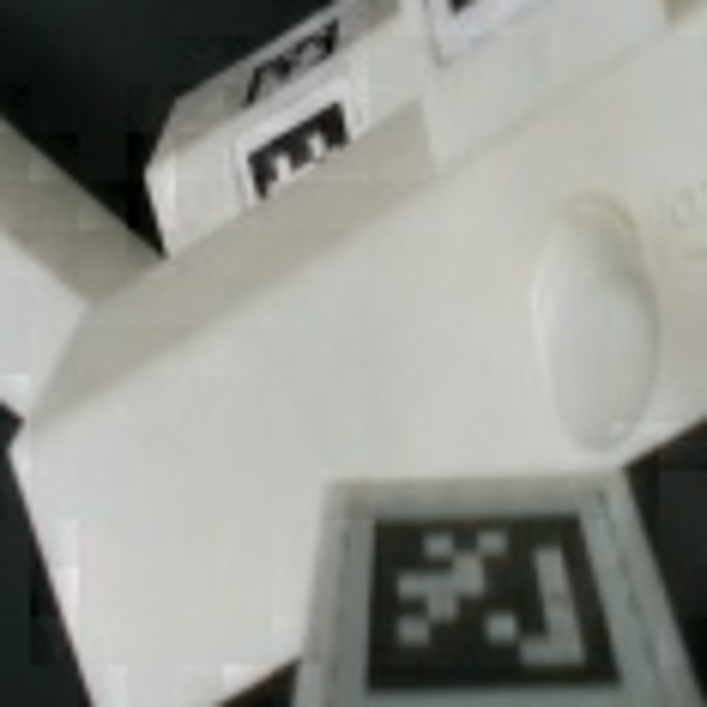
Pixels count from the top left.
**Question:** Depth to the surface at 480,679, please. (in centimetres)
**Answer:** 7.1 centimetres

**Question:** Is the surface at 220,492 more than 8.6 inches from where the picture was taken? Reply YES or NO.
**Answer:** NO

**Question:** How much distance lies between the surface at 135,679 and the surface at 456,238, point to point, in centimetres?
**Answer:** 6.2 centimetres

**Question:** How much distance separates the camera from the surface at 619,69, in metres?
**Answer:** 0.124 metres

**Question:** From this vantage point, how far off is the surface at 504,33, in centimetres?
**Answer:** 12.5 centimetres

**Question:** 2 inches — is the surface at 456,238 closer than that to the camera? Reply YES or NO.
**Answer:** NO

